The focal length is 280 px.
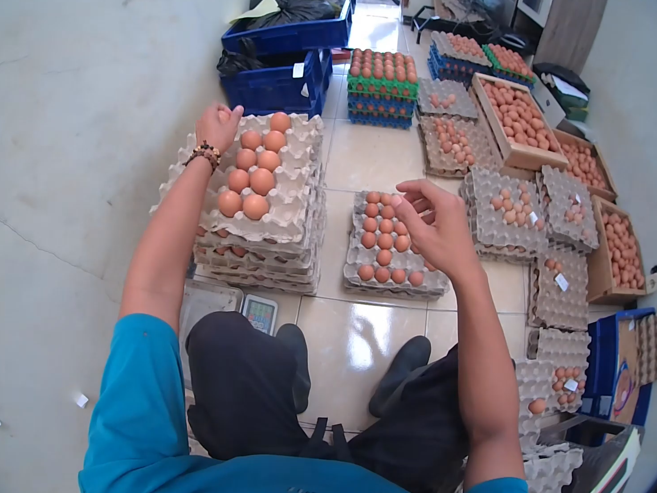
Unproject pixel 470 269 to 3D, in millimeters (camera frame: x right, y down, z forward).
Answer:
(161, 27, 282)

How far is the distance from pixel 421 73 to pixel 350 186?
1041mm

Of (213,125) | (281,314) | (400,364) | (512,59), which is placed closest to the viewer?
(213,125)

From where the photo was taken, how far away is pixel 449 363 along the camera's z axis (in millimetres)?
356

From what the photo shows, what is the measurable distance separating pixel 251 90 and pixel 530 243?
1100 mm

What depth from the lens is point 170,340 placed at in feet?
0.731

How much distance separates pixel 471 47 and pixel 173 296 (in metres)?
1.662

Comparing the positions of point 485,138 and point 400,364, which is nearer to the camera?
point 400,364

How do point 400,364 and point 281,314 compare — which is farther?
point 281,314

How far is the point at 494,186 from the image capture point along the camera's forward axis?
2.661 feet

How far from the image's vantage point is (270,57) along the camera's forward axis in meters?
0.778

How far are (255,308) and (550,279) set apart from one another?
1.026 meters

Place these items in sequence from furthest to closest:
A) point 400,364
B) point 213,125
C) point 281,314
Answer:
point 281,314
point 400,364
point 213,125

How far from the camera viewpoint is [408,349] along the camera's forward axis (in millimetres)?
732

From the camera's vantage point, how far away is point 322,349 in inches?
30.87

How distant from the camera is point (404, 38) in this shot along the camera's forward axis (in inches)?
61.40

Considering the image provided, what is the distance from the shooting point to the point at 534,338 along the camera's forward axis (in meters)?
0.716

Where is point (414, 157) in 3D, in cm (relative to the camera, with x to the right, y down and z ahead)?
(36.4, -36.6, 106.1)

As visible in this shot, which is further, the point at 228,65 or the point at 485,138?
the point at 485,138

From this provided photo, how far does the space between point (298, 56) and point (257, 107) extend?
247mm

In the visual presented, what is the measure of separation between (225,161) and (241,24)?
29.42 inches

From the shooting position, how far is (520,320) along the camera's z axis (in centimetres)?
77.2

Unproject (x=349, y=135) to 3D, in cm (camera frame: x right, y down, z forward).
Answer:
(9.5, -47.8, 111.9)
